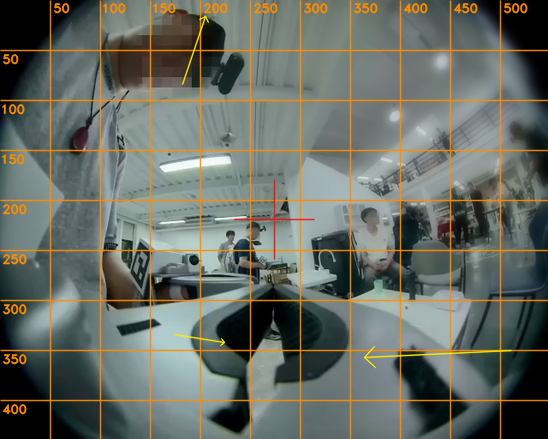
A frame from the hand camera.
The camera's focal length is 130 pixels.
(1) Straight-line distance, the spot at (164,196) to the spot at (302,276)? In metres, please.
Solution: 3.92 m
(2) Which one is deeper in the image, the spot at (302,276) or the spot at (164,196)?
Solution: The spot at (164,196)
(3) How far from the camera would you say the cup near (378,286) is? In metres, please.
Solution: 0.72 m
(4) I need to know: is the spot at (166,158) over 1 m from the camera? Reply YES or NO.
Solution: YES
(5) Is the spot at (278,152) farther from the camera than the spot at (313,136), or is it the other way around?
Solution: The spot at (278,152)
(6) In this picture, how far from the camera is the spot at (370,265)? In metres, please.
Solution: 1.19 m
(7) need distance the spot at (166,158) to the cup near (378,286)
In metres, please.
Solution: 3.20 m
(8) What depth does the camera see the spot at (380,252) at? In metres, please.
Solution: 1.24 m
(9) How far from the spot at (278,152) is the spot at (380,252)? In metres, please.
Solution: 2.19 m
